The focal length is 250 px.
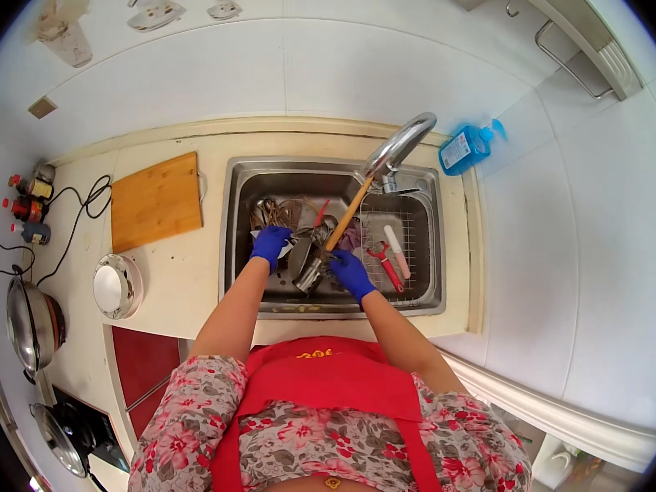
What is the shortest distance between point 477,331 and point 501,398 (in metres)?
0.218

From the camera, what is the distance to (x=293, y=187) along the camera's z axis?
0.831m

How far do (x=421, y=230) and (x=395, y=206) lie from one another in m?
0.112

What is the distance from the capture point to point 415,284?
727 mm

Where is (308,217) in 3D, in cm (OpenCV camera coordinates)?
(-6.4, -9.5, 82.3)

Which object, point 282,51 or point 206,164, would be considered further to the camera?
point 206,164

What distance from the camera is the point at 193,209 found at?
23.69 inches

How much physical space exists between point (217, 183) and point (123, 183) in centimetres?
33.9

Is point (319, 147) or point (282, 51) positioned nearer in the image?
point (282, 51)

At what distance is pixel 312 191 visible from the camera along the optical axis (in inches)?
33.74

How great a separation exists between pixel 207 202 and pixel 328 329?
0.454 meters

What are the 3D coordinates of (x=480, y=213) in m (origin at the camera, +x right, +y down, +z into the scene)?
(0.450, -0.096, 0.643)

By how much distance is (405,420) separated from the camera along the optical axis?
0.650 ft

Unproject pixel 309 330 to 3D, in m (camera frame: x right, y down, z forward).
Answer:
(-0.044, 0.198, 0.572)

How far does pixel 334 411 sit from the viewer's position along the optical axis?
22.6 cm

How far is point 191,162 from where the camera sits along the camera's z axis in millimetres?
608

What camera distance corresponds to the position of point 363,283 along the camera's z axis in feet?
1.673

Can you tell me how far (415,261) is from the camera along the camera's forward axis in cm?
72.7

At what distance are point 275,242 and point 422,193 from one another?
0.463 m

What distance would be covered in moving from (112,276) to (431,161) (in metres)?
0.974
